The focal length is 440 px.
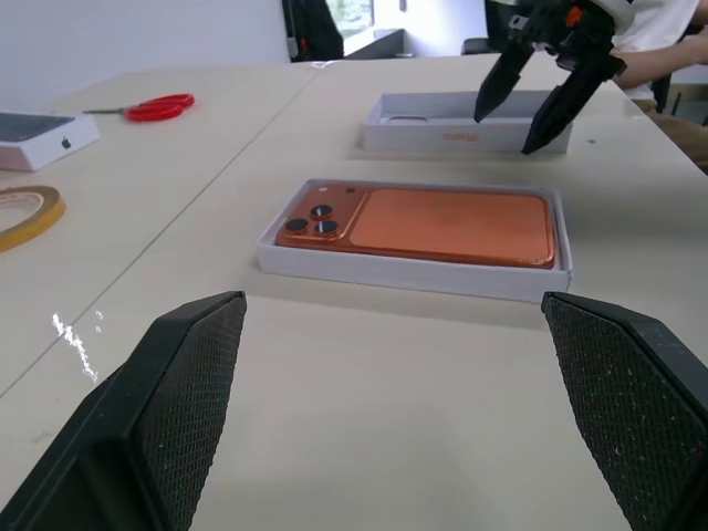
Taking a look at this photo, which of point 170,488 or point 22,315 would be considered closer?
point 170,488

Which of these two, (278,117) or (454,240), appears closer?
(454,240)

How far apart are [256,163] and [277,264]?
0.177 metres

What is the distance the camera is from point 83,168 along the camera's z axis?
43.1cm

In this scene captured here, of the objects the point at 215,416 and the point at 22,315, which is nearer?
the point at 215,416

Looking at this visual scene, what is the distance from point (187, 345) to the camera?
7.1cm

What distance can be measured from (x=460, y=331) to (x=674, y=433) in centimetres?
15.4

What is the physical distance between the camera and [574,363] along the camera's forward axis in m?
0.089

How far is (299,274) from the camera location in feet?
0.859

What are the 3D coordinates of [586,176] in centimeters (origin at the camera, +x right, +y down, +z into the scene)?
(17.7, -7.1, 33.2)

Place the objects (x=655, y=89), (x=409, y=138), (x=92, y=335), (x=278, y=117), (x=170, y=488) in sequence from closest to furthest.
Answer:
(x=170, y=488), (x=92, y=335), (x=409, y=138), (x=278, y=117), (x=655, y=89)

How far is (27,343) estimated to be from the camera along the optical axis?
23.3cm

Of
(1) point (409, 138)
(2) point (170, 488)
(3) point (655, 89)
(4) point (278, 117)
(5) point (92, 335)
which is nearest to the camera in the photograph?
(2) point (170, 488)

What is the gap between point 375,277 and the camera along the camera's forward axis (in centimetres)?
24.6

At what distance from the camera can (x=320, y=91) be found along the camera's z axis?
585mm

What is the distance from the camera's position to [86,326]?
240mm

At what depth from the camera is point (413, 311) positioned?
230 mm

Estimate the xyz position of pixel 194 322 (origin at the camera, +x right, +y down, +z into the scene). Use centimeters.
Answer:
(-2.8, 1.0, 7.6)

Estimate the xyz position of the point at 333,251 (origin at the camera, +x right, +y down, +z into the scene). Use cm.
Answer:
(-1.3, -0.9, 24.8)

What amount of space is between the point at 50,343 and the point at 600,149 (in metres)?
0.422

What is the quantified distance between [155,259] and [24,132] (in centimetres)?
30.3

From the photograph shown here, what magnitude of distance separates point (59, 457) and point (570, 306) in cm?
9.0

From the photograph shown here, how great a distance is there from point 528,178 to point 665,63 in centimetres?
87.5
